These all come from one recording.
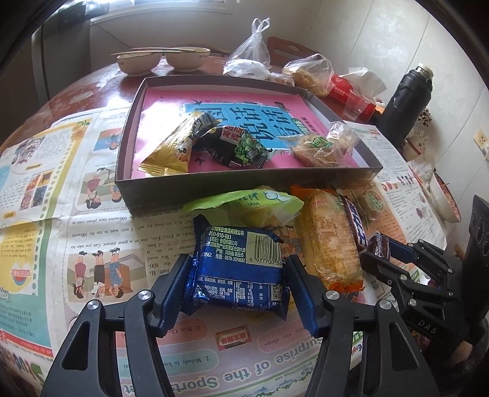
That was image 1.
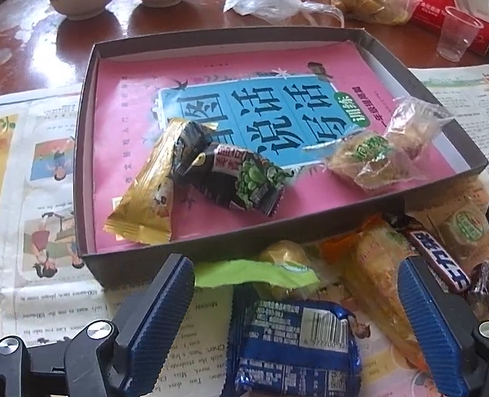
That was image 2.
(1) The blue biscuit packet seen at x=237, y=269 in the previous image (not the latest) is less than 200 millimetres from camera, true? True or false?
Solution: True.
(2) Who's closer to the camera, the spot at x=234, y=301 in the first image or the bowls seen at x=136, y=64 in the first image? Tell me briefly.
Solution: The closer one is the spot at x=234, y=301 in the first image.
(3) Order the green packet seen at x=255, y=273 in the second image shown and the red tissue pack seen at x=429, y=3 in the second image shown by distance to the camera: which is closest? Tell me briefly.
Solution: The green packet is the nearer one.
